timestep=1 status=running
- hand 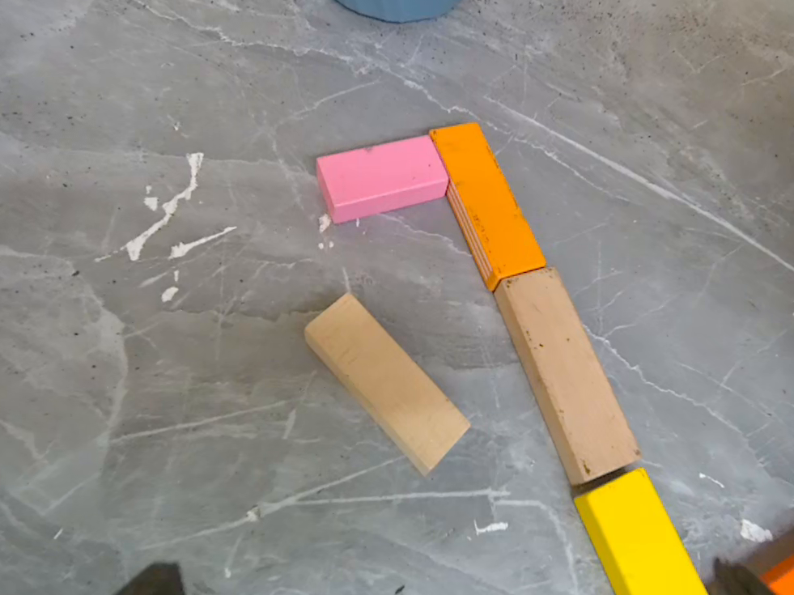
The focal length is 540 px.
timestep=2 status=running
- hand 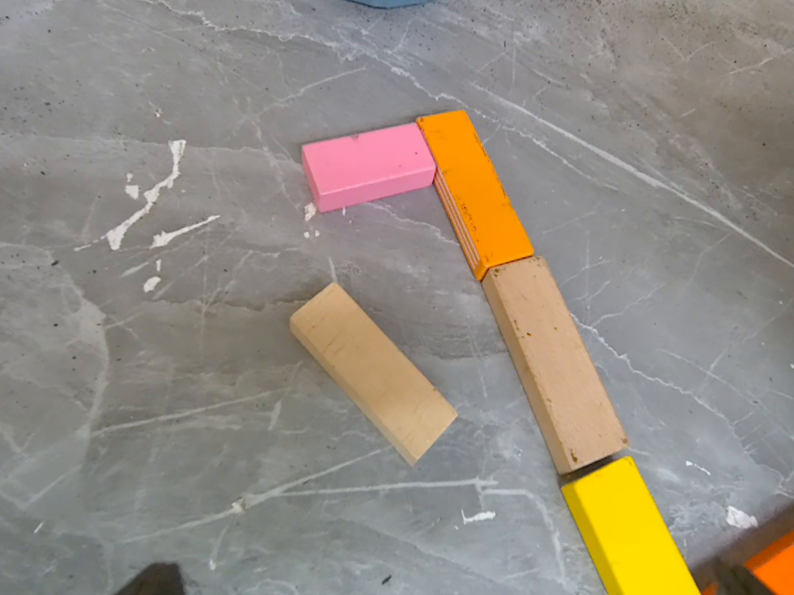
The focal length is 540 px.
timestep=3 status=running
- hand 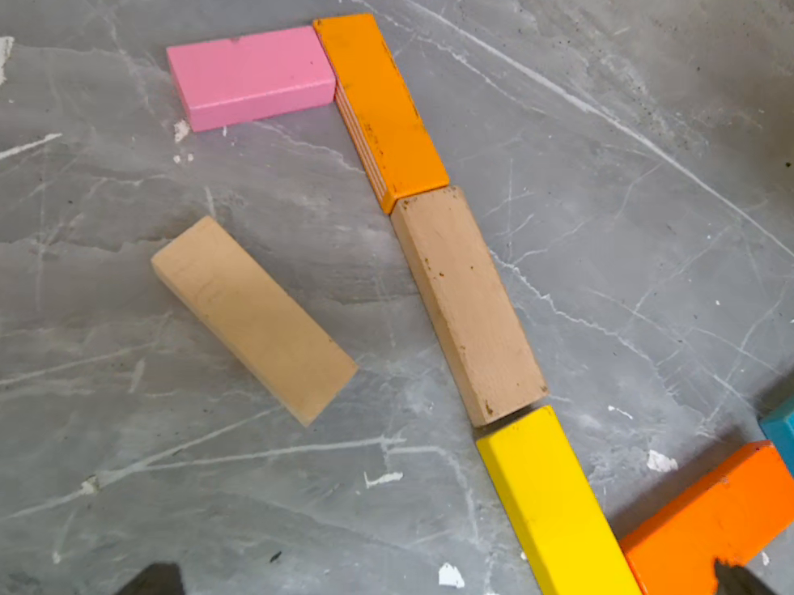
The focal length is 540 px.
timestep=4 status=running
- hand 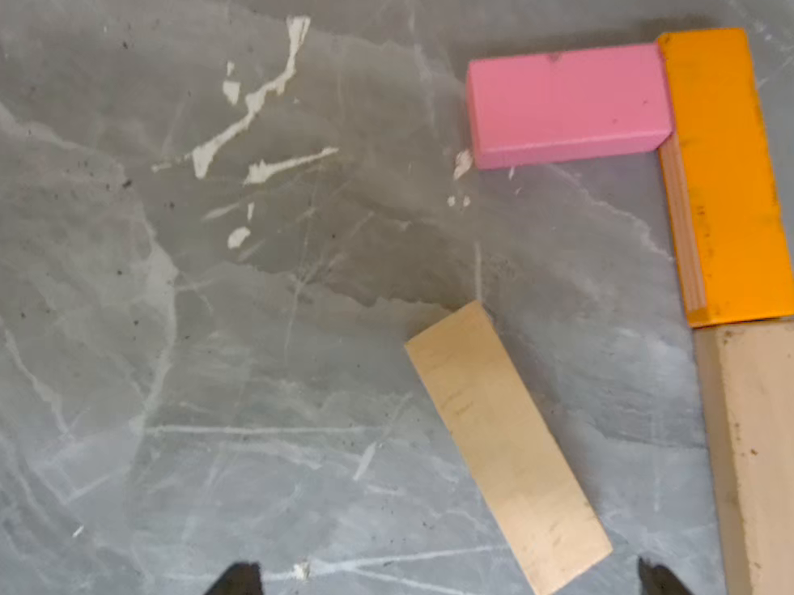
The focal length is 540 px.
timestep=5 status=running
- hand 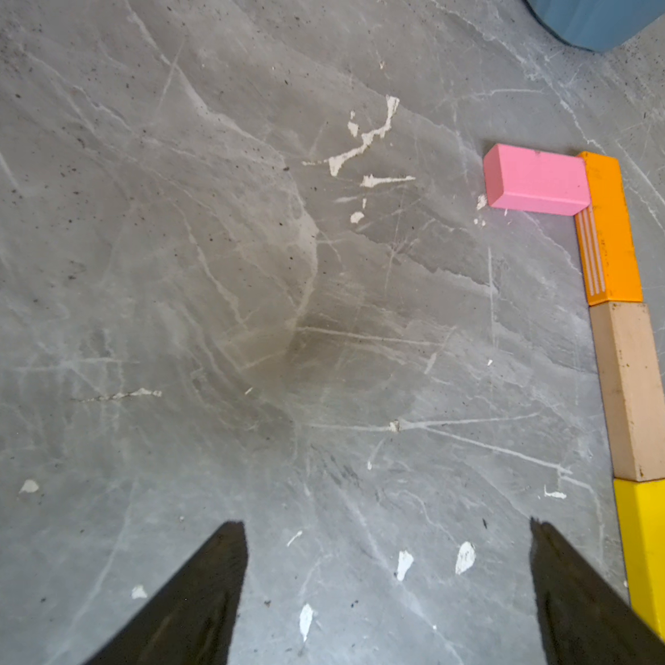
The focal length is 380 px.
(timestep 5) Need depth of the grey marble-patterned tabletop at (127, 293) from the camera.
Around 14.9 centimetres
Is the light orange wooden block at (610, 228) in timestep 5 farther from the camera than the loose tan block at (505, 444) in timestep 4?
Yep
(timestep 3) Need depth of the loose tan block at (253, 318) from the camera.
Around 18.6 centimetres
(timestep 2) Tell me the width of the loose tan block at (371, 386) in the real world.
Around 2.7 centimetres
